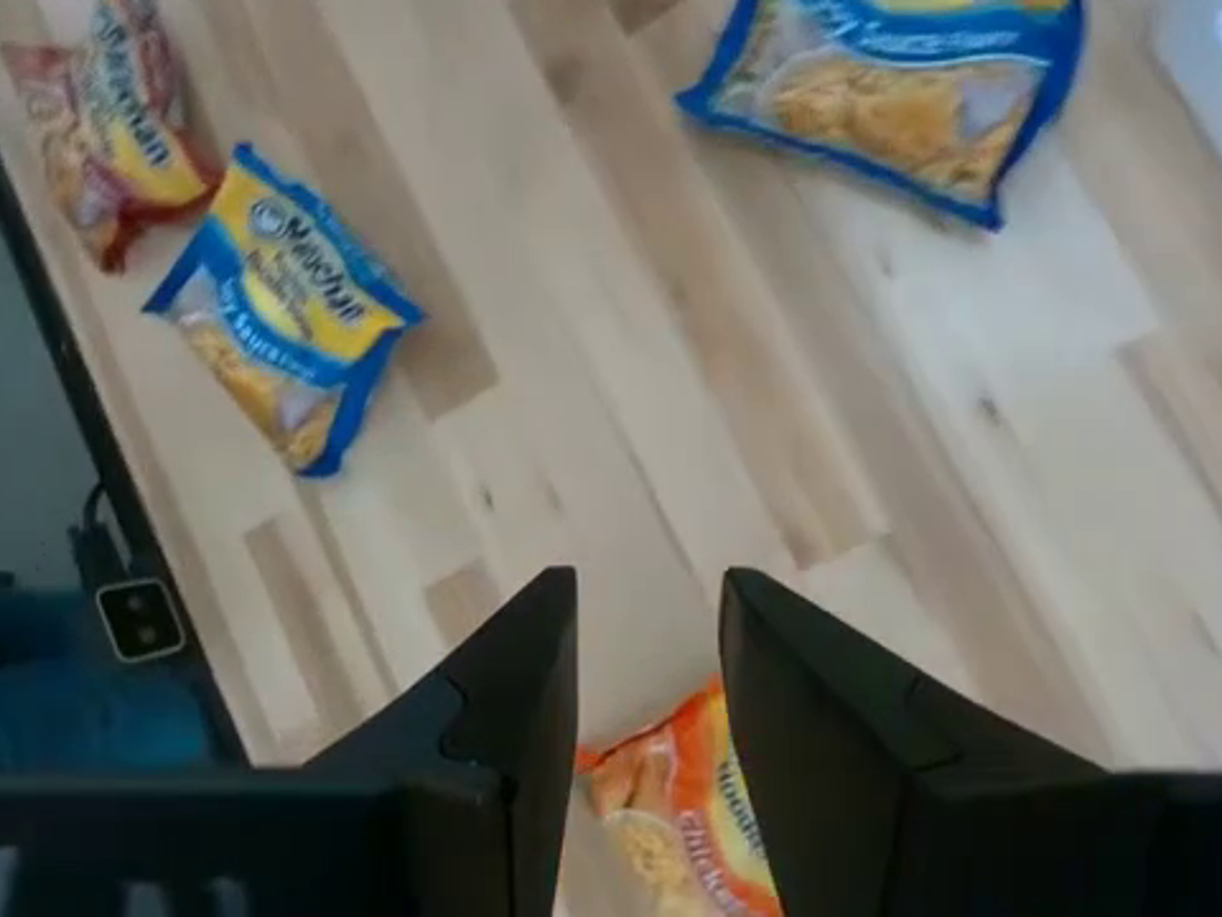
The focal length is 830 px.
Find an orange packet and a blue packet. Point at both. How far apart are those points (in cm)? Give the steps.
Orange packet: pixel (133, 177), depth: about 42.9 cm
Blue packet: pixel (291, 309), depth: about 40.0 cm
Gap across the image: about 12.0 cm
Depth gap = 42.9 - 40.0 = 2.9 cm
Straight-line distance = sqrt(gap across the image^2 + depth gap^2) = sqrt(12.0^2 + 2.9^2) = 12.3 cm
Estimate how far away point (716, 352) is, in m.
0.38
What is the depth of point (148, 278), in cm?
48.0
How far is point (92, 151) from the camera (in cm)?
43.0
